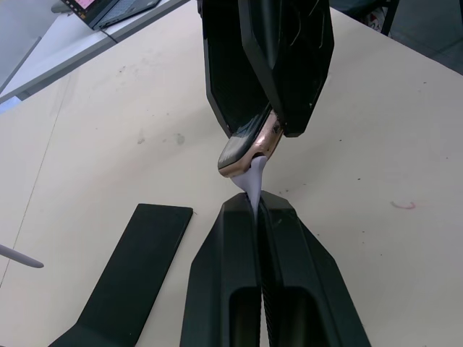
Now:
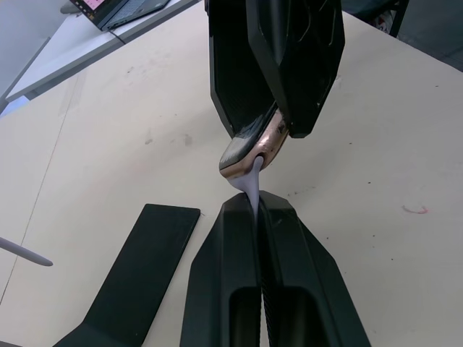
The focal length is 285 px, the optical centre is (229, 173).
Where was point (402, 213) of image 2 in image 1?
[391, 209]
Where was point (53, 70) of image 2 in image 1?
[45, 70]
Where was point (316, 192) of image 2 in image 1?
[307, 190]
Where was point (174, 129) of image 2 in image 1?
[167, 129]
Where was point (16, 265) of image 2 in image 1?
[8, 268]
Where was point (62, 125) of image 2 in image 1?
[54, 126]
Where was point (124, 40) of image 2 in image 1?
[116, 39]
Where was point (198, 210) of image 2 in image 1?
[191, 209]
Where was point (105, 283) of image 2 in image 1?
[98, 283]
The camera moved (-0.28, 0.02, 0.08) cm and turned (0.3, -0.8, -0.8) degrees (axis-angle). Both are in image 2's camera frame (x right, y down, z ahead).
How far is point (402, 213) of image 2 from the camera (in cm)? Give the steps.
Match in image 1: (391, 209)
Lens distortion: small
With the camera's turn undone = (391, 209) rotated by (-0.3, 0.8, 0.8) degrees = (396, 213)
Shift in x = 396 - 402 = -6 px, too small to triangulate
Estimated depth ≈ 15.5 cm
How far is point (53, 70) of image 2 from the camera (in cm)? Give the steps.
Match in image 1: (45, 70)
Lens distortion: small
With the camera's turn undone = (45, 70) rotated by (-0.3, 0.8, 0.8) degrees = (52, 70)
Shift in x = 52 - 53 = -1 px, too small to triangulate
Estimated depth ≈ 87.3 cm
